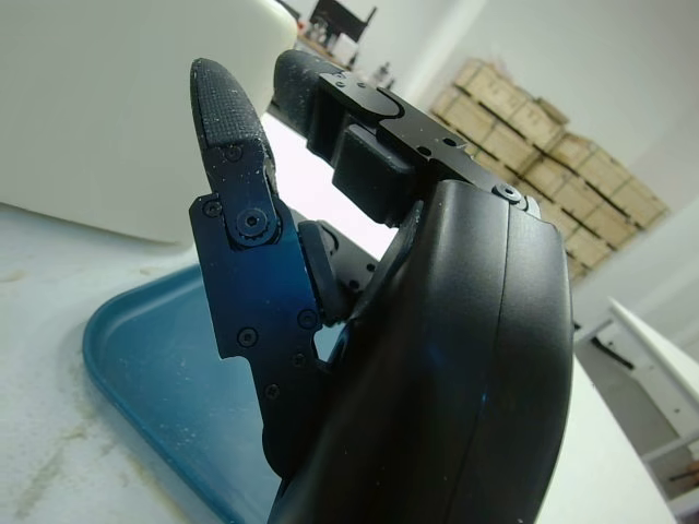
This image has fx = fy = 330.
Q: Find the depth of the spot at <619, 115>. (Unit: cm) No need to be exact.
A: 253 cm
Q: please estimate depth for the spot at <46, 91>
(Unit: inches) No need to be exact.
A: 7 in
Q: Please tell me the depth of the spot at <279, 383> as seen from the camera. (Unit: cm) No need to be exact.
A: 7 cm
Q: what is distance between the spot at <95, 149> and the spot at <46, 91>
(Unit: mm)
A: 35 mm
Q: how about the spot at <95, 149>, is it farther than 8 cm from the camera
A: Yes
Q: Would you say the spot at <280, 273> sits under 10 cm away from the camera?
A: Yes
